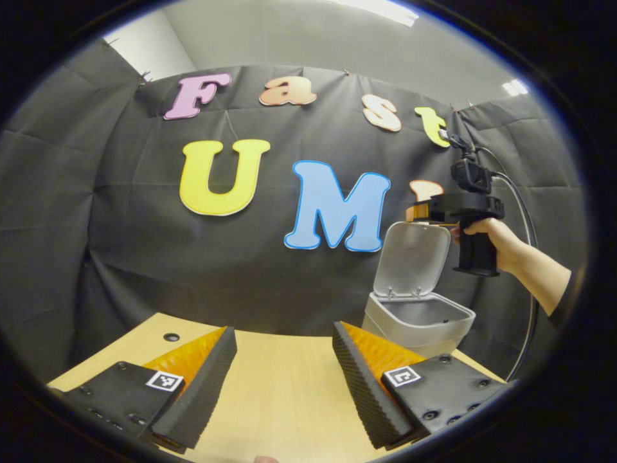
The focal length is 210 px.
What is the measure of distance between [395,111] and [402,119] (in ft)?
0.188

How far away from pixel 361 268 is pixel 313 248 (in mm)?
212

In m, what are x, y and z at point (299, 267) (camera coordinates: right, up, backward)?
(-0.032, -0.145, -0.727)

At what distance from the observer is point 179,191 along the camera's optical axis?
0.640 metres

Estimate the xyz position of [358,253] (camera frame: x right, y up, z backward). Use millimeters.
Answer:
(195, -92, -766)

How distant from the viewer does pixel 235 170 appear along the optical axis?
2.278 ft

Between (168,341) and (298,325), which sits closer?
(168,341)

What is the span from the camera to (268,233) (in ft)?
2.317

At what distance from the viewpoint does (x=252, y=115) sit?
71.4cm

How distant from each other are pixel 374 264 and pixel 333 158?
501mm

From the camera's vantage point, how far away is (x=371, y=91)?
81.2 centimetres

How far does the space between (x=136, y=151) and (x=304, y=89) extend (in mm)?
831

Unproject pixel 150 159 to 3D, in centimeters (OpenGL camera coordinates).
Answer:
(-63.3, 35.1, -61.1)

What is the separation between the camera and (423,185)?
0.864 metres

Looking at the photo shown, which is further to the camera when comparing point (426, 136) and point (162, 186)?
point (426, 136)

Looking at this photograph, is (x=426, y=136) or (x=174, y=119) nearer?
(x=174, y=119)

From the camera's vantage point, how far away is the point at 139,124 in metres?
0.591

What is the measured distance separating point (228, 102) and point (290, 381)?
47.42 inches

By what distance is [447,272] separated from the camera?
84.9cm

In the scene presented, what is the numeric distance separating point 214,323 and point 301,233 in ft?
1.771

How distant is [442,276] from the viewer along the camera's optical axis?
844mm
